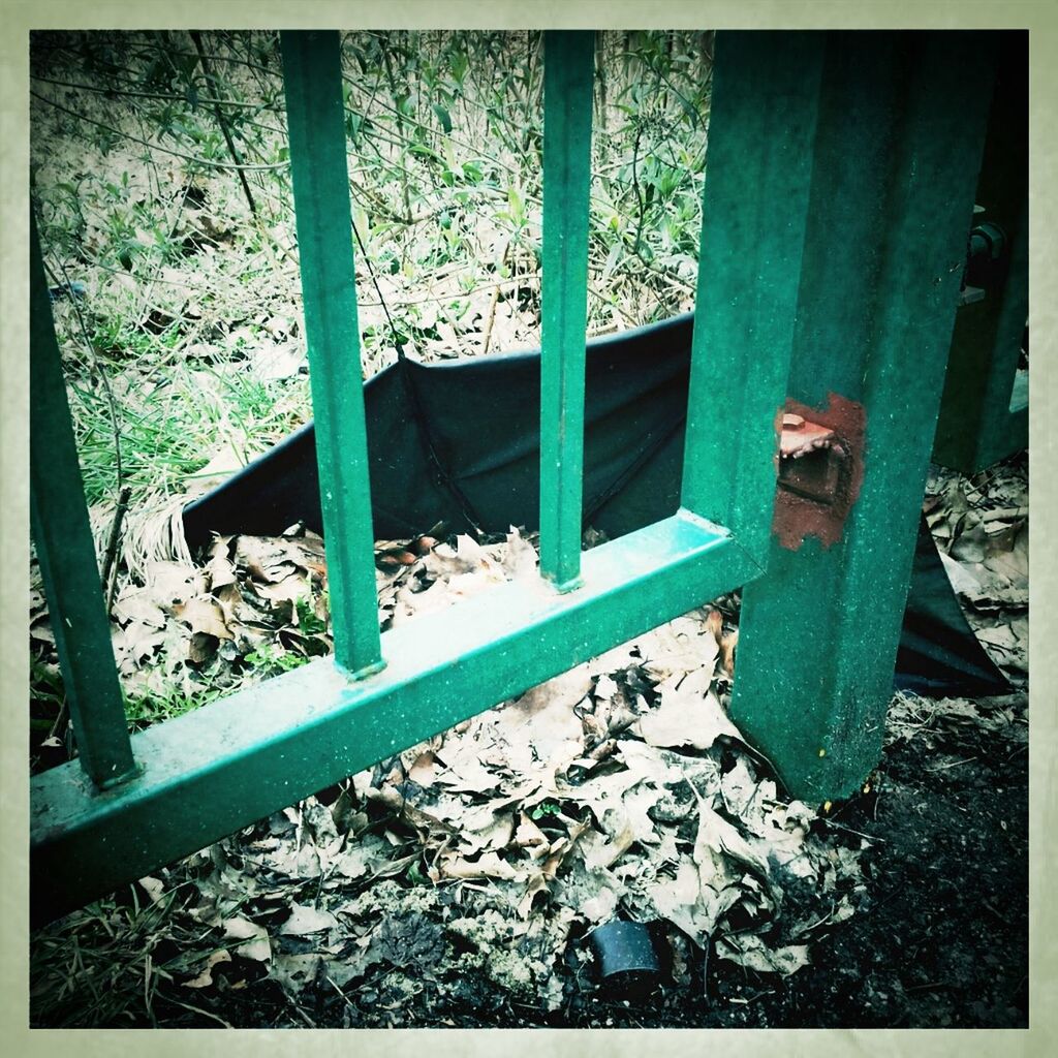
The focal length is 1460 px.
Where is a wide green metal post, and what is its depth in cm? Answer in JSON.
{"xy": [864, 398], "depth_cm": 98.0}
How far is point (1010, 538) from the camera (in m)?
1.44
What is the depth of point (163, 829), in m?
0.78
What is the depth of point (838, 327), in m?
0.98
